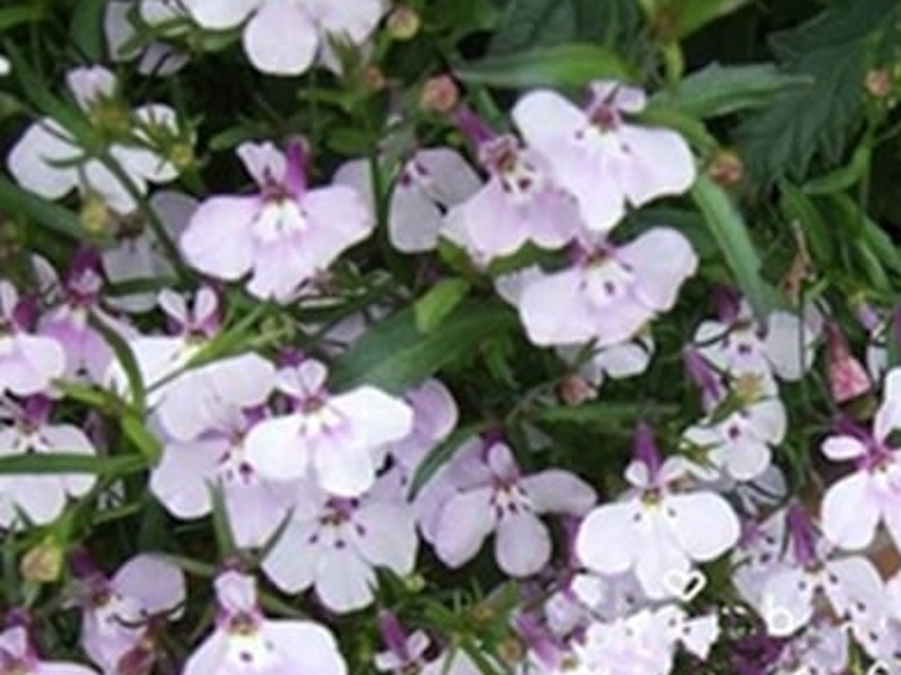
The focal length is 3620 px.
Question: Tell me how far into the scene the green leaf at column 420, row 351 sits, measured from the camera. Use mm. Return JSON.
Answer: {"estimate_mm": 396}

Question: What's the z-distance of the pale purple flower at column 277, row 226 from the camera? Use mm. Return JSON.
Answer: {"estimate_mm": 384}

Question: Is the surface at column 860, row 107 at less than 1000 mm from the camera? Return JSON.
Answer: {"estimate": true}

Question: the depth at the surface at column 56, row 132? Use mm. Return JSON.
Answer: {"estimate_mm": 389}

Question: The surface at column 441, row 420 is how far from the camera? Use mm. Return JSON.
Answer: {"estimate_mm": 406}

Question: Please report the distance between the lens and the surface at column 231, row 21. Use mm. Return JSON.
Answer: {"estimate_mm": 378}

